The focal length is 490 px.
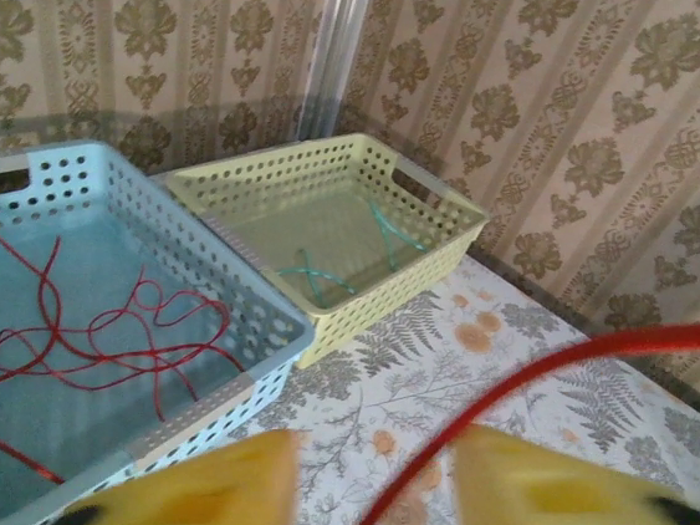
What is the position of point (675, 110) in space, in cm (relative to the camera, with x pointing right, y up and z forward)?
(34.2, 16.0, 49.5)

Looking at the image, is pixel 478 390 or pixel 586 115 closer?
pixel 478 390

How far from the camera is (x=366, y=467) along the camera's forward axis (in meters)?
0.363

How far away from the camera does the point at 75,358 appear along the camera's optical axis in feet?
1.192

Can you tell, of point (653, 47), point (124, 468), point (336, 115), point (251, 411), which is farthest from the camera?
point (336, 115)

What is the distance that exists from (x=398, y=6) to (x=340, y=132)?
0.674ft

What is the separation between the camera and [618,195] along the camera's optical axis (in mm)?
557

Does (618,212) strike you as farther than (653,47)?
Yes

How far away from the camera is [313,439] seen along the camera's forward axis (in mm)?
369

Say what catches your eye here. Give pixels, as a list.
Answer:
- red strand (524, 372)
- thin teal wire (316, 273)

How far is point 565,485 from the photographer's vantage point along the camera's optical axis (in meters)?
0.069

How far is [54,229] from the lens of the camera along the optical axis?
453 millimetres

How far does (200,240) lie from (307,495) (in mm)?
212

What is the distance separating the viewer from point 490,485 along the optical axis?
0.218 ft

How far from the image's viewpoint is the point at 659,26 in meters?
0.481

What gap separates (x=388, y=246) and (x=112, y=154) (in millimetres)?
310

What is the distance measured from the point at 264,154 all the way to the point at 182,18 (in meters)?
0.175

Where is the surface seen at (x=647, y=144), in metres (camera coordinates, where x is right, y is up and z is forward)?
(0.328, 0.129, 0.521)
